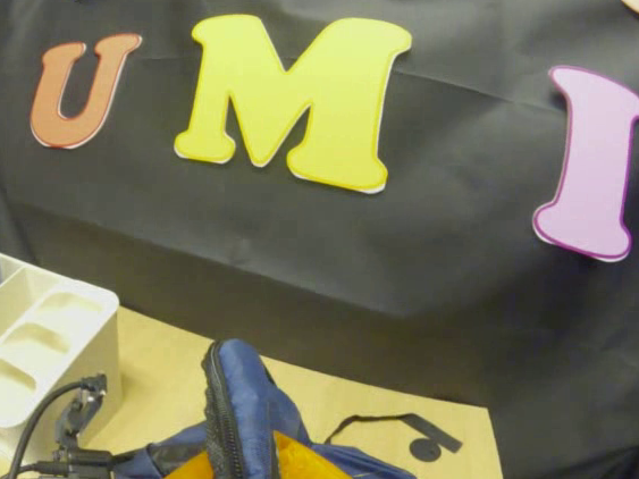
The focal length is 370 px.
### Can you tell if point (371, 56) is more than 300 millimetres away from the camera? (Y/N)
Y.

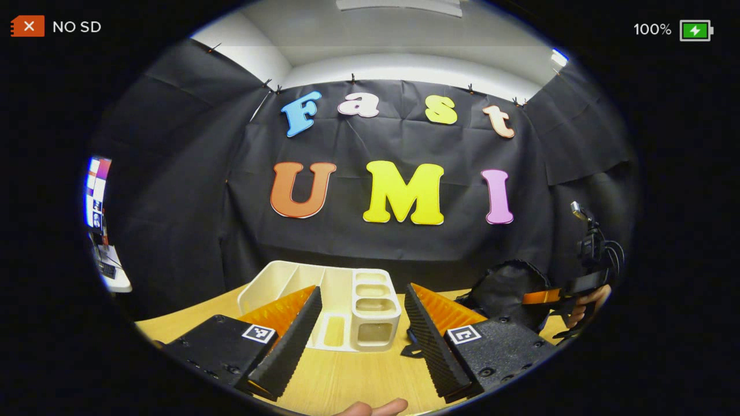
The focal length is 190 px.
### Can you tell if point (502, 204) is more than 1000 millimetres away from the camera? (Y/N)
N.

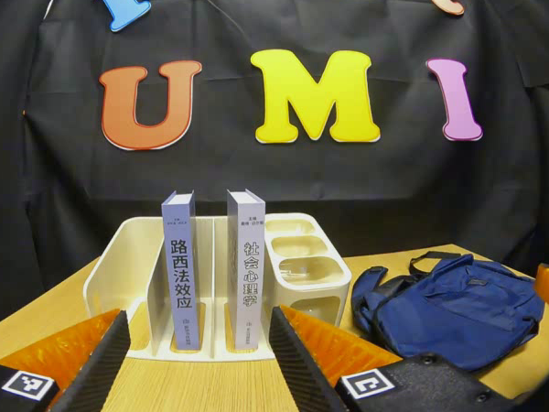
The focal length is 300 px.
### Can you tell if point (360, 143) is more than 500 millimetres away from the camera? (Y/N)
Y.

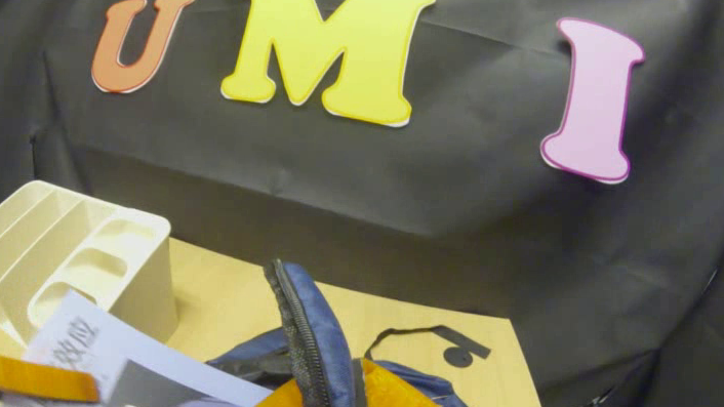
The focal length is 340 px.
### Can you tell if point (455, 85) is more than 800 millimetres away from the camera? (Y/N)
N.

